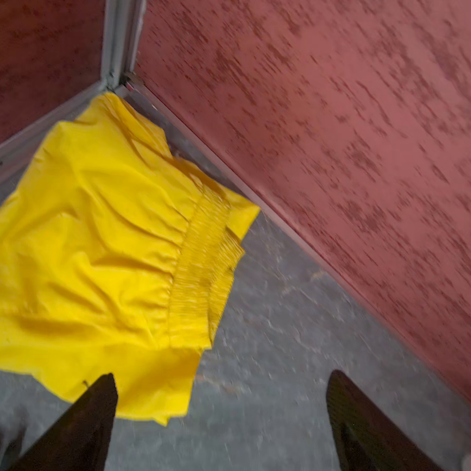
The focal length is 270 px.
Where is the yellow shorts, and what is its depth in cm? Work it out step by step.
Pixel: (88, 286)
Endpoints: (1, 207), (221, 315)
Span in pixels = √((221 - 1)² + (315 - 207)²) = 245 px
True span ≈ 26.1 cm
Depth = focal length · true span / span in pixels = 270 · 26.1 / 245 = 28.8 cm
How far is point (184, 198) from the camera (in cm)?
34.0
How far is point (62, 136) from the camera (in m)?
0.313
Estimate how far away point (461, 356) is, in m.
0.507
